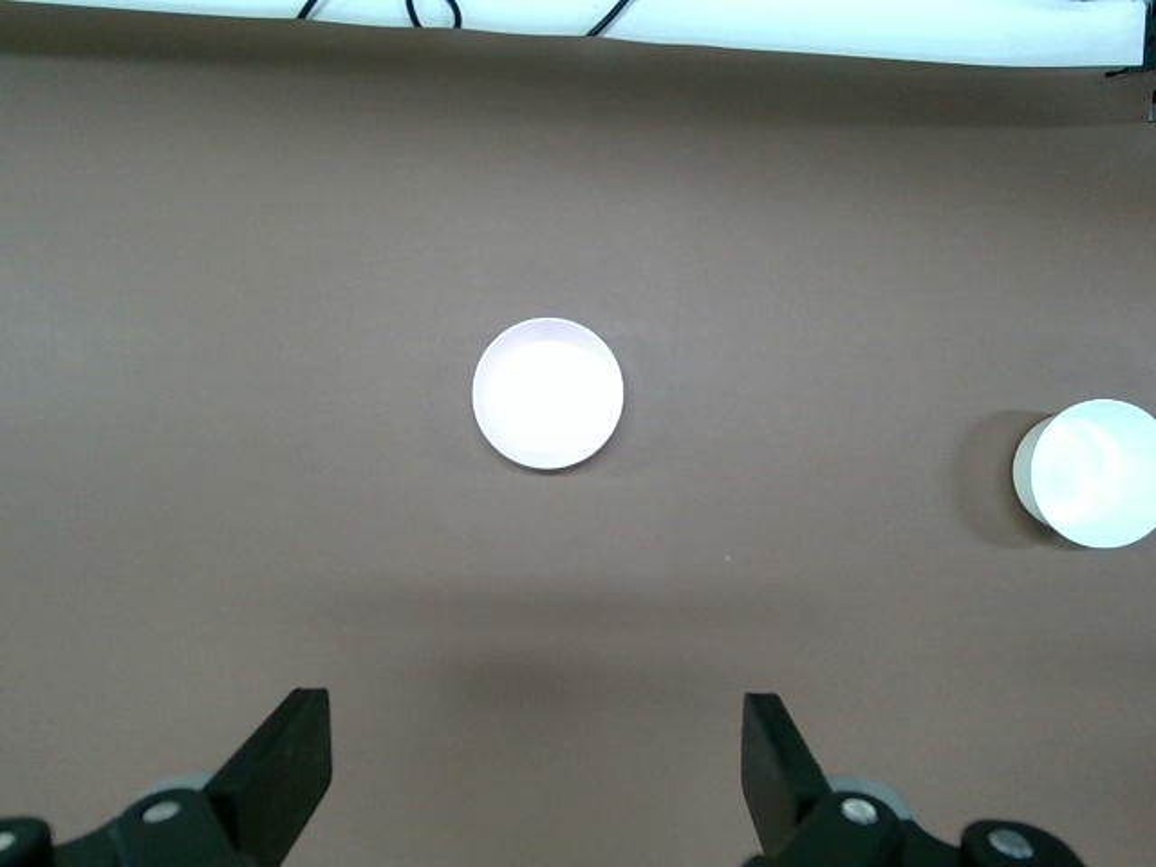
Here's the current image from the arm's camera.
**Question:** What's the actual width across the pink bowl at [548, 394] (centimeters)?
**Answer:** ~12.6 centimeters

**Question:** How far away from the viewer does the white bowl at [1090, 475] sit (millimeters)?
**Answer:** ~584 millimeters

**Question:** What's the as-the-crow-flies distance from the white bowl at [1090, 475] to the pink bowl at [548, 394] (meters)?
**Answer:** ~0.461 meters

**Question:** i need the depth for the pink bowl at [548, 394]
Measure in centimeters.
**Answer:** ~58.5 centimeters

